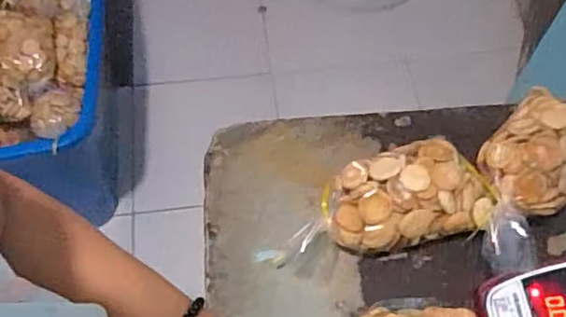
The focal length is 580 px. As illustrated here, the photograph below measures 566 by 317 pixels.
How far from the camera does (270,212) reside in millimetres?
654

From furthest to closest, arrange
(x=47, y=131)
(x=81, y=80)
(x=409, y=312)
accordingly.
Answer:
(x=81, y=80) → (x=47, y=131) → (x=409, y=312)

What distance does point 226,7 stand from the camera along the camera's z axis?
1.890 meters

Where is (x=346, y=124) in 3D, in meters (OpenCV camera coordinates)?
(0.077, -0.042, 0.716)

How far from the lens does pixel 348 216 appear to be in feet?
1.917

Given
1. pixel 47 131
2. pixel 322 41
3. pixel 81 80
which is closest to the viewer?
pixel 47 131

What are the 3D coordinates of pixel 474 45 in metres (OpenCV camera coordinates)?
(0.596, -0.354, 1.819)

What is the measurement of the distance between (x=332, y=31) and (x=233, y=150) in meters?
1.267

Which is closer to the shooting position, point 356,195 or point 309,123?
point 356,195

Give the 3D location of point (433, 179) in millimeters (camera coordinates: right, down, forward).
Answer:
(153, 21, 592)

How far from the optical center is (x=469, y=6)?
73.14 inches

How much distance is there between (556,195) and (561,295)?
109 mm

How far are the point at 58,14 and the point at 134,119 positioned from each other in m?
0.406

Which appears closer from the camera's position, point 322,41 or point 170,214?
point 170,214

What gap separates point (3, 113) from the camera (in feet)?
3.347

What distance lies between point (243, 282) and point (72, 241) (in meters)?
0.240

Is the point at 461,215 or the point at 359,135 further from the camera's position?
the point at 359,135

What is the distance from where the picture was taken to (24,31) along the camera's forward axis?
1.124 meters

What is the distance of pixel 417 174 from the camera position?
1.933 ft

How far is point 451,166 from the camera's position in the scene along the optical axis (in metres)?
0.606

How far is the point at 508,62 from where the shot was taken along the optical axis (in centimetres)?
178.9

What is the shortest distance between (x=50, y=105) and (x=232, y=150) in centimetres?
50.1

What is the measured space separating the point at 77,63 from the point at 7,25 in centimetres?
14.5
